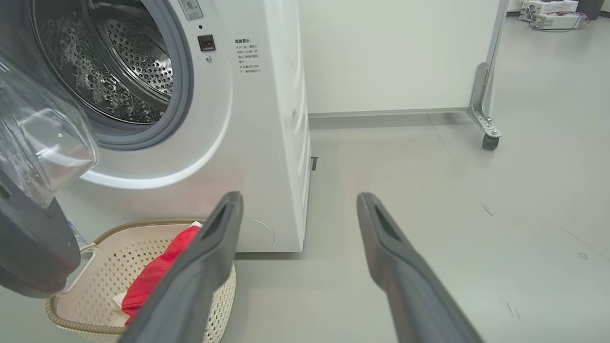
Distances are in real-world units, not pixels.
[INFO] measured distance the spot at (317,64) to the spot at (465,97): 498 millimeters
[INFO] the spot at (499,121) depth estimate: 1062 millimeters
[INFO] more distant of the spot at (581,19) / the spot at (465,97): the spot at (581,19)
